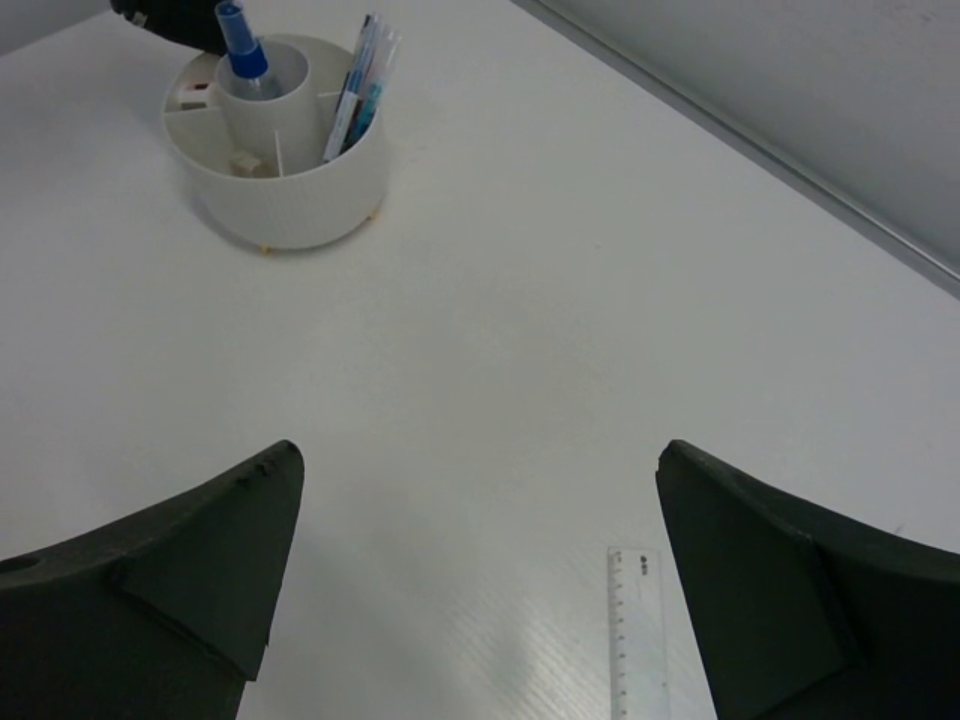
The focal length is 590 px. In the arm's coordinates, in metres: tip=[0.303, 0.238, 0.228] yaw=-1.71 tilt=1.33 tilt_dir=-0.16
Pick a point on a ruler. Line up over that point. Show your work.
Ruler: pixel (638, 644)
Spot straight below the gripper: (463, 586)
Gap right in the image ≈ 0.106 m
Gap up in the image ≈ -0.034 m
Image right, in the arm's axes = (cos(yaw), sin(yaw)) = (cos(-1.71), sin(-1.71)) = (-0.139, -0.990)
Image up, in the arm's axes = (-sin(yaw), cos(yaw)) = (0.990, -0.139)
Move = gap right · image right + gap up · image up = 0.106 · (-0.139, -0.990) + (-0.034) · (0.990, -0.139) = (-0.048, -0.100) m
Goal = tip + move = (0.303, 0.238) + (-0.048, -0.100) = (0.255, 0.138) m
Length of the move = √((-0.048)² + (-0.100)²) = 0.111 m
Already lined up (within 0.02 m)? 0.111 ≥ 0.02, so no
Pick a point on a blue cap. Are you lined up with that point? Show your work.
Blue cap: pixel (248, 60)
Spot straight below the gripper: (463, 586)
Gap right in the image ≈ -0.138 m
Gap up in the image ≈ 0.290 m
Image right, in the arm's axes = (cos(yaw), sin(yaw)) = (cos(-1.71), sin(-1.71)) = (-0.139, -0.990)
Image up, in the arm's axes = (-sin(yaw), cos(yaw)) = (0.990, -0.139)
Move = gap right · image right + gap up · image up = -0.138 · (-0.139, -0.990) + 0.290 · (0.990, -0.139) = (0.306, 0.096) m
Goal = tip + move = (0.303, 0.238) + (0.306, 0.096) = (0.609, 0.334) m
Length of the move = √(0.306² + 0.096²) = 0.321 m
Lined up (within 0.02 m)? 0.321 ≥ 0.02, so no
